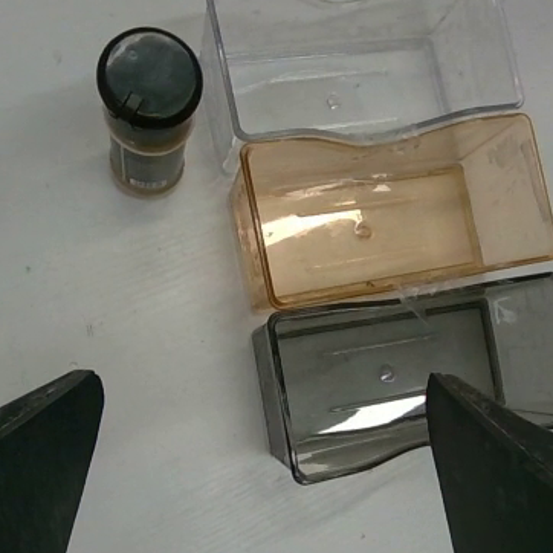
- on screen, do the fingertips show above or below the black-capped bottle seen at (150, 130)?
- below
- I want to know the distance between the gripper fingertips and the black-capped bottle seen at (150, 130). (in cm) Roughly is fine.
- 13 cm
